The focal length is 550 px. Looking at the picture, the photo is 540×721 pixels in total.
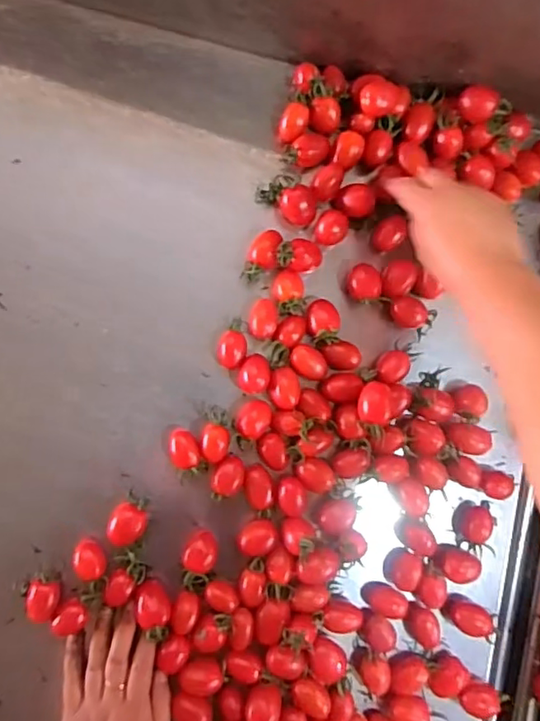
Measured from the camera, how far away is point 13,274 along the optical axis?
0.475 meters

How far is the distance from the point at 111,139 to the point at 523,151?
37.7cm

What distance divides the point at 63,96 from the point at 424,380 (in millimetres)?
412

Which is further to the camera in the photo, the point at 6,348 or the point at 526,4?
the point at 6,348

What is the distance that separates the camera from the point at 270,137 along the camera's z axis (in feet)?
1.697

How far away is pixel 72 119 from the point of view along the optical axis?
0.471m

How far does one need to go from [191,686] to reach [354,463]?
0.233 meters

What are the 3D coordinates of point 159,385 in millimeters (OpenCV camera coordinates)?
(-100, 22, 492)

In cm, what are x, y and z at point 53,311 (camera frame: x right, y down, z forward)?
(-19.6, -4.4, 48.4)

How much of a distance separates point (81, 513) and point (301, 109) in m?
0.407

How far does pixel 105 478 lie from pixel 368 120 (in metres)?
0.397

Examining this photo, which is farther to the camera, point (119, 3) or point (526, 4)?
point (119, 3)

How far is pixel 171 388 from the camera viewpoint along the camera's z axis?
1.619ft

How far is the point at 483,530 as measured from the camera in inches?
19.89

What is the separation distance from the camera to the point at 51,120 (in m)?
0.470

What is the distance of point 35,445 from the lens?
1.564 ft

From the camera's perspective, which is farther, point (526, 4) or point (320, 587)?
point (320, 587)

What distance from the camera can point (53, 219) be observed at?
48.2cm

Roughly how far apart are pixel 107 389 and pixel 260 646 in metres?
0.260

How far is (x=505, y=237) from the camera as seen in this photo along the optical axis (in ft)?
1.373

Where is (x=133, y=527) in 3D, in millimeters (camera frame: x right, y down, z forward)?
(-117, 141, 466)
